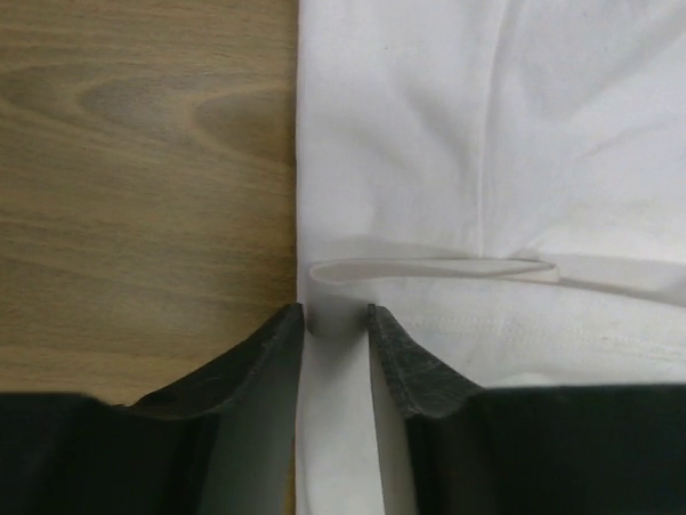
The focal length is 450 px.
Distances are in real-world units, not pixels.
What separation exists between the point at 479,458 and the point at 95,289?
0.161 m

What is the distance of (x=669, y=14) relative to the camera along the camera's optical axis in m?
0.151

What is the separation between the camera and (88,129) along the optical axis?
148mm

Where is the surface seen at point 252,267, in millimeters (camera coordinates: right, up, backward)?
(-33, -4, -165)

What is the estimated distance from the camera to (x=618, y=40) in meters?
0.152

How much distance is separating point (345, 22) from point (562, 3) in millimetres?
73

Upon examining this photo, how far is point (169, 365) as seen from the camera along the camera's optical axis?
170 mm

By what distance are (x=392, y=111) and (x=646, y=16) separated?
3.68 inches

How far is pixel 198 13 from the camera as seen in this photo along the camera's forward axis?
0.469 feet

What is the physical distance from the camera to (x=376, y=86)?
5.95 inches

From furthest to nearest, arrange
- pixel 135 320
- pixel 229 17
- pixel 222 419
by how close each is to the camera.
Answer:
pixel 135 320 > pixel 229 17 > pixel 222 419

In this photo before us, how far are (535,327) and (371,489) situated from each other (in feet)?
0.308

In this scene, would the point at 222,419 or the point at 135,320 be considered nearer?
the point at 222,419

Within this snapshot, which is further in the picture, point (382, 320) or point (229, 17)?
point (229, 17)

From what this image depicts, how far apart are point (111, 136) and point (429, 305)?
0.401ft

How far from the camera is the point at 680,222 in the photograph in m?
0.167

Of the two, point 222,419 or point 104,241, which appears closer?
point 222,419

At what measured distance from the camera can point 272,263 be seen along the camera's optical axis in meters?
0.165

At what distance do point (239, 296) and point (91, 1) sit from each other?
0.343 feet

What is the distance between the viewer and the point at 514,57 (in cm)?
15.0

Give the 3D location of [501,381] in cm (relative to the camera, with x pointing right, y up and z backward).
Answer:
(6.0, -4.7, -16.7)

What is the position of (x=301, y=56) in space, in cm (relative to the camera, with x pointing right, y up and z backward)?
(-1.4, 6.7, -14.9)

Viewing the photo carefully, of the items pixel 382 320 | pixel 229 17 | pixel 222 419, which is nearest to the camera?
pixel 222 419
